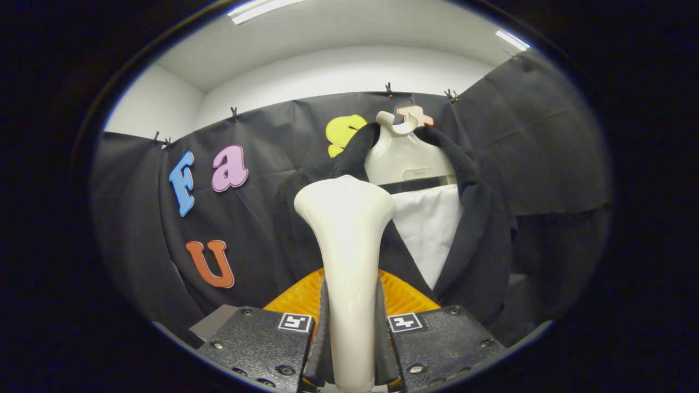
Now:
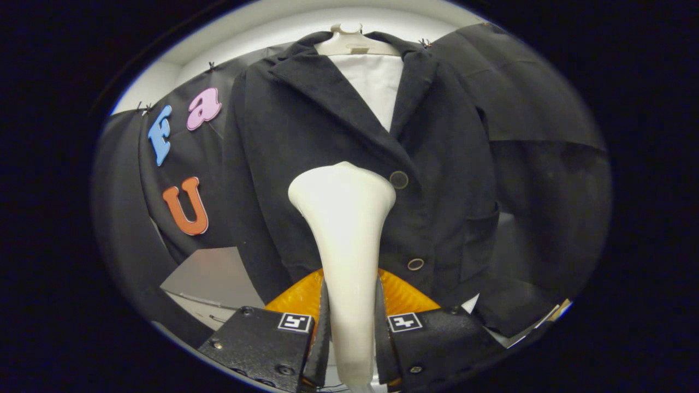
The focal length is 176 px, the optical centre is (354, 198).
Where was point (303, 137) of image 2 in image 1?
hidden
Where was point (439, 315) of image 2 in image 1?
on the gripper
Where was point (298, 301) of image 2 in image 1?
on the gripper
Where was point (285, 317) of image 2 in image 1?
on the gripper
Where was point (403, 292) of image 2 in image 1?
on the gripper
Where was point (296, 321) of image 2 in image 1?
on the gripper
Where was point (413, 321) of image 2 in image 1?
on the gripper
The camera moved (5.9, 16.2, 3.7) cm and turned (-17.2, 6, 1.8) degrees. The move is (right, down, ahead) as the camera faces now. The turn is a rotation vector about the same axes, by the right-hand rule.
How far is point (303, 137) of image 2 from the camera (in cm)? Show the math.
Same point in image 1: hidden, so can't triangulate
Estimated depth ~ 17.3 cm
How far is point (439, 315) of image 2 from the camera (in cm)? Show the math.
Same point in image 1: it moves with the camera, so can't triangulate
Estimated depth ~ 5.9 cm
